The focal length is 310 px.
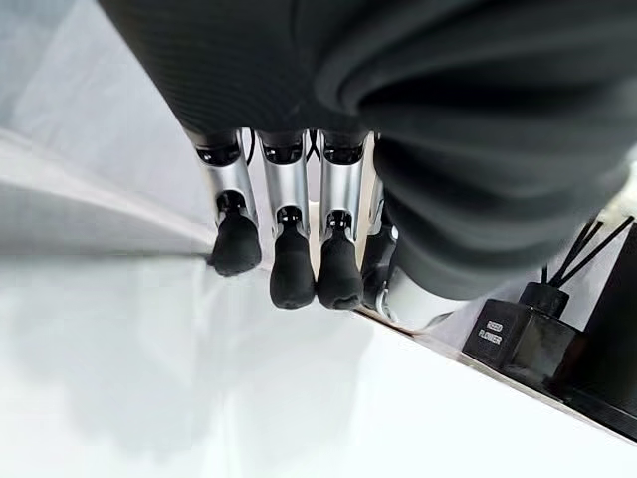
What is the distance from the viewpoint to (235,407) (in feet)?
0.197

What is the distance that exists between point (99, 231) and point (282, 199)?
6.7cm

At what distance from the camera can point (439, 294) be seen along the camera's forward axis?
0.238 ft

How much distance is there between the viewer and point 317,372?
9.2 centimetres

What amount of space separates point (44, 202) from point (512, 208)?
12.5 centimetres

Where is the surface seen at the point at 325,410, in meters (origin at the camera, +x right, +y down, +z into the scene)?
(0.000, 0.042, 0.085)

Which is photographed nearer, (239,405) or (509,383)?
(239,405)

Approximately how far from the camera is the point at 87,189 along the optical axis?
0.398 ft

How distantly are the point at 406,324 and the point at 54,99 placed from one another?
219mm

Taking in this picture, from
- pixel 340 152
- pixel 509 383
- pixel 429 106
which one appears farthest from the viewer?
pixel 509 383

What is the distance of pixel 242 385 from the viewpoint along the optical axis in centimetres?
6.3

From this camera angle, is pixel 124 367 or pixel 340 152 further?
pixel 340 152

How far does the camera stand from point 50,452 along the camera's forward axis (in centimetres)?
3.8

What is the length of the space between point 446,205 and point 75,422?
68 mm

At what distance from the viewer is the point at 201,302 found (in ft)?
0.216

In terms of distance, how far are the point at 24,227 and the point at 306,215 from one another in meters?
0.090

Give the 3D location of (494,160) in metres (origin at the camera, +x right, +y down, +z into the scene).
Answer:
(0.027, -0.015, 0.049)

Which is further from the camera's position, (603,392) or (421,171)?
(603,392)

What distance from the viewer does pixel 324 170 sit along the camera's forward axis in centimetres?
11.2

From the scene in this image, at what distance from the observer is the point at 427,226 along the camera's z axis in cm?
6.8

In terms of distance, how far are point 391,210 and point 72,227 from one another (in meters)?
0.070

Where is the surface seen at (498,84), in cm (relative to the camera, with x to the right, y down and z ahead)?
(2.3, -2.3, 4.1)

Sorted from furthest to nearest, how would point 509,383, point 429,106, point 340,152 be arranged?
point 509,383, point 340,152, point 429,106
